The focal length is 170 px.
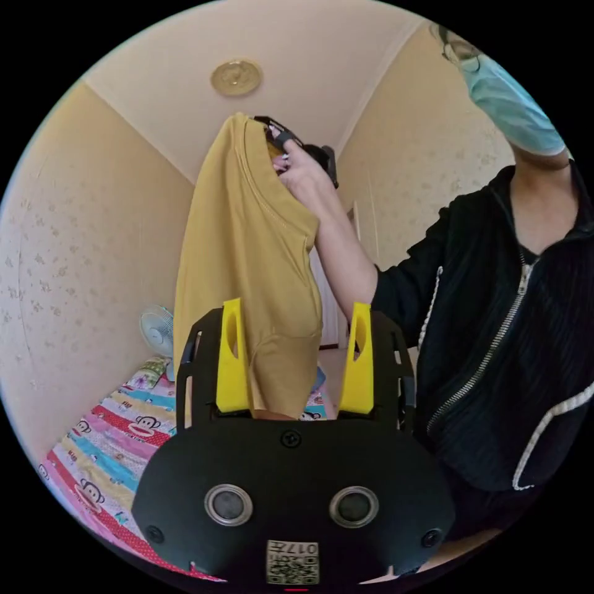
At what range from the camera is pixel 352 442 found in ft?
0.14

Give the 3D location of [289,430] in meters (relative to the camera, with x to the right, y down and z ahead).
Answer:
(-0.004, 0.042, 0.048)

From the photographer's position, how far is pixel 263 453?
0.04 m

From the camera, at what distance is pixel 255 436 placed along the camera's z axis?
0.149 ft

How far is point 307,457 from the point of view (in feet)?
0.13

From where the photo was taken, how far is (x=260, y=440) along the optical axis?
0.146 ft

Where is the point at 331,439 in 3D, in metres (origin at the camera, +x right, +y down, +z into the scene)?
(0.010, 0.044, 0.045)

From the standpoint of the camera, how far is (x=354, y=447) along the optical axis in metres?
0.04

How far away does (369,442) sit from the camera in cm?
4.3

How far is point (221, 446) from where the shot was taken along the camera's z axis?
41 mm

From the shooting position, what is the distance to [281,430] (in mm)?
48

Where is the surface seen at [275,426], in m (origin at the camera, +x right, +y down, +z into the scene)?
(-0.009, 0.041, 0.049)
